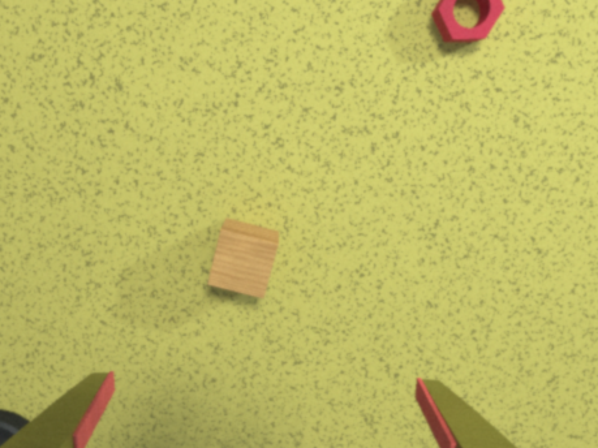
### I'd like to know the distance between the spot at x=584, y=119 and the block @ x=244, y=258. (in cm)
27 centimeters

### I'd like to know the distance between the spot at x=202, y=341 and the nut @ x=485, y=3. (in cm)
33 centimeters

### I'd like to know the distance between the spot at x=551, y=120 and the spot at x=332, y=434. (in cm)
31 centimeters

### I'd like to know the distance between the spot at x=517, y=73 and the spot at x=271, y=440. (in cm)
36 centimeters

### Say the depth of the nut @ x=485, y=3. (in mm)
389 millimeters

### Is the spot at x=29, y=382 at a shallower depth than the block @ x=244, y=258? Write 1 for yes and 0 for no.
0

